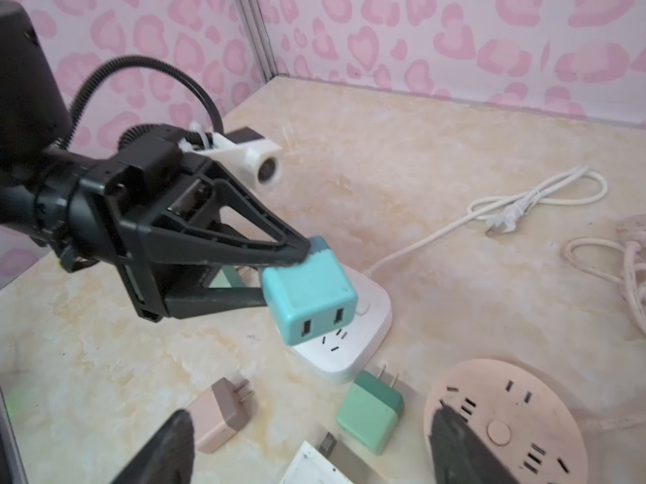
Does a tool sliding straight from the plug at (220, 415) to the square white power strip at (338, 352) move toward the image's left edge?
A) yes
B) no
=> B
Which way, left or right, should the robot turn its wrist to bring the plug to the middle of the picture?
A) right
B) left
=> B
